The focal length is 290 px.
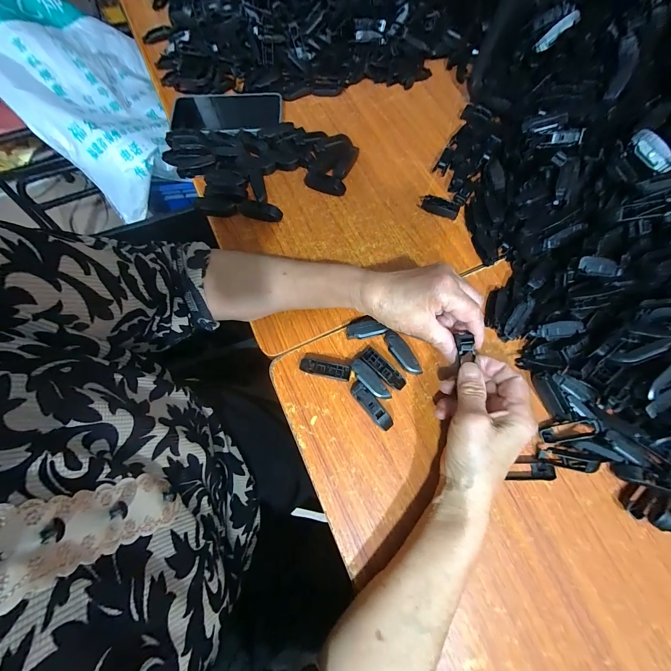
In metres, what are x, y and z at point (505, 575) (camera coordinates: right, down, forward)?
(0.162, 0.229, 0.276)

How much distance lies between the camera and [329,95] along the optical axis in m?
0.460

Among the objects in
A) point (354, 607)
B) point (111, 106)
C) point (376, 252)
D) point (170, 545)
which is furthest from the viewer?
point (111, 106)

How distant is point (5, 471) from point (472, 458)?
295 millimetres

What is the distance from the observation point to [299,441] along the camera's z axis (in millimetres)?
306

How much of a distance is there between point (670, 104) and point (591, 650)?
0.545m

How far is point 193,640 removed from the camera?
0.193 meters

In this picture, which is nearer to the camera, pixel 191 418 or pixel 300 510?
pixel 191 418

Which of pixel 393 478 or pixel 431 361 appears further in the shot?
pixel 431 361

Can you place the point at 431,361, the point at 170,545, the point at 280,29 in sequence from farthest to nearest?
the point at 280,29 > the point at 431,361 > the point at 170,545

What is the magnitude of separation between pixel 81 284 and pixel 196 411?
0.493 feet

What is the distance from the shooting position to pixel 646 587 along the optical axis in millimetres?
273

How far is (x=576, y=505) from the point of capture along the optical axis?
0.294 m

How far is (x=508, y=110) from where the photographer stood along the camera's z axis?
1.376 ft

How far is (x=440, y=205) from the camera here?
1.261ft

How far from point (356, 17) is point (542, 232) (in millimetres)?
450

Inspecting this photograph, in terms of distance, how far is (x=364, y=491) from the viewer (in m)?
0.295

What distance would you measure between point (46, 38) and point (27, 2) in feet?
0.330

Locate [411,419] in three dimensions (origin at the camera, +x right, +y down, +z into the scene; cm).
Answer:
(8.2, 9.1, 31.4)

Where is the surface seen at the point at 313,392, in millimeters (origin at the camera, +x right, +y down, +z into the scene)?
(-25, 64, 321)

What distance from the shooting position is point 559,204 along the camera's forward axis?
1.086 feet

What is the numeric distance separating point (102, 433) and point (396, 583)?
0.254 meters

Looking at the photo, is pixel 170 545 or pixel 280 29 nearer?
pixel 170 545
